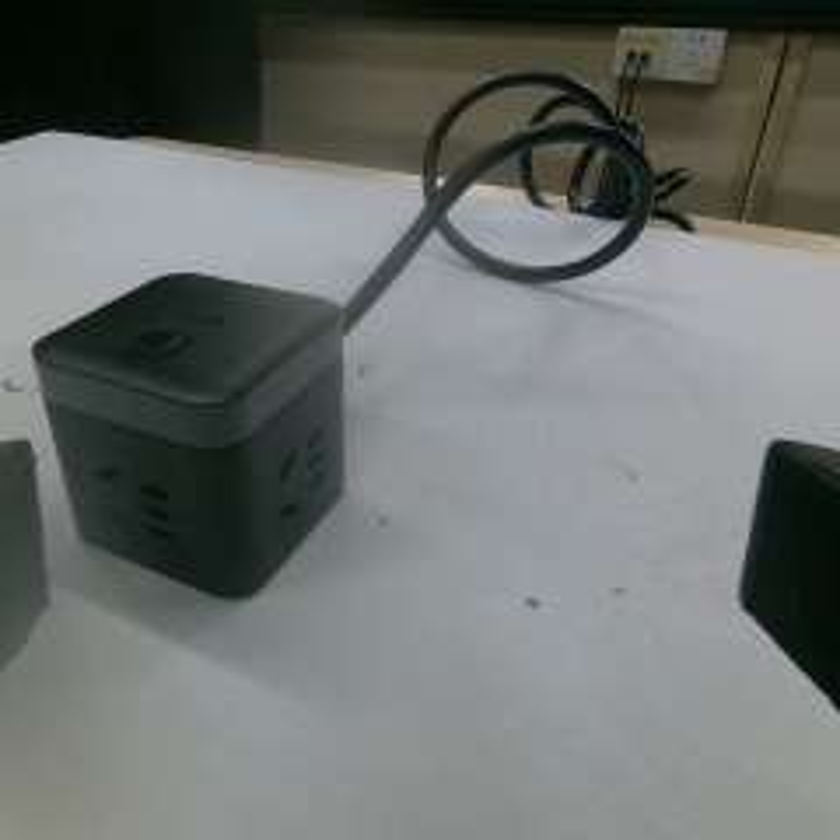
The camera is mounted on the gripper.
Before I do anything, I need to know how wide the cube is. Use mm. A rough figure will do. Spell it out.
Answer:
seventy-three millimetres
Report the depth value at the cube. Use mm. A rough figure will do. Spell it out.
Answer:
one hundred sixty-two millimetres
